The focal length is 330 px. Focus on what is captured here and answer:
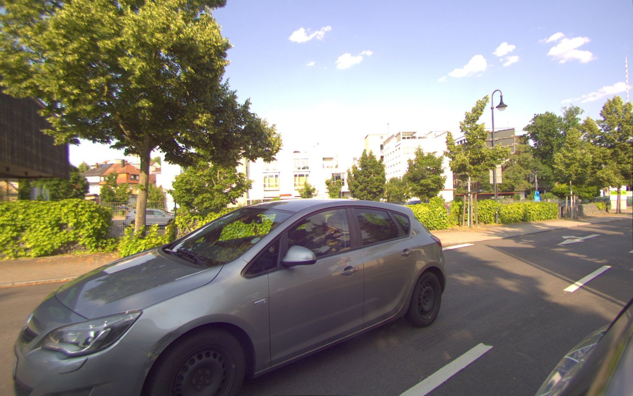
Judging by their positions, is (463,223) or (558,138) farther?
(558,138)

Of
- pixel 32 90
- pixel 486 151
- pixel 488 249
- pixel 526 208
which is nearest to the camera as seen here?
pixel 32 90

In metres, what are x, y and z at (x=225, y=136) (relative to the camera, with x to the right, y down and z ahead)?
(-2.38, -1.52, 8.94)

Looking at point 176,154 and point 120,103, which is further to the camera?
point 176,154

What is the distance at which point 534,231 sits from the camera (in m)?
13.7

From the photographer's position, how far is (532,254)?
8472 mm

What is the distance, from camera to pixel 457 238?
37.1 ft

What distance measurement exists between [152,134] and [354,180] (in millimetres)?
27134

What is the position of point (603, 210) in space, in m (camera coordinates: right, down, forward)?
(23.62, 1.26, 26.55)

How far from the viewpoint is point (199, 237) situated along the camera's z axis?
370cm

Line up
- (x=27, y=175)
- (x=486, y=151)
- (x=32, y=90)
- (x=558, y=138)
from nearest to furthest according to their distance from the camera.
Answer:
(x=32, y=90) → (x=486, y=151) → (x=27, y=175) → (x=558, y=138)

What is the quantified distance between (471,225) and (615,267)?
305 inches

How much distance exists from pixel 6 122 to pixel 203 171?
41.0 ft

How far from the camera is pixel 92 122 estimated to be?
7.78 m

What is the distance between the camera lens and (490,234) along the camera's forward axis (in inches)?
496

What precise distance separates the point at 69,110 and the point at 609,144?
1477 inches

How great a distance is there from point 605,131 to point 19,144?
45.2 meters

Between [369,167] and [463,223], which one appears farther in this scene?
[369,167]

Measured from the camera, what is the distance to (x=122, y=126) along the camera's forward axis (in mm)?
7847

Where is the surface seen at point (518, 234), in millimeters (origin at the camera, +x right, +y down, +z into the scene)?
(8140, 1515, 12894)

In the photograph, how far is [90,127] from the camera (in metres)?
7.69

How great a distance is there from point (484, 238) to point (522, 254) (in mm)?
2881

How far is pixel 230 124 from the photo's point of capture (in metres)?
9.19
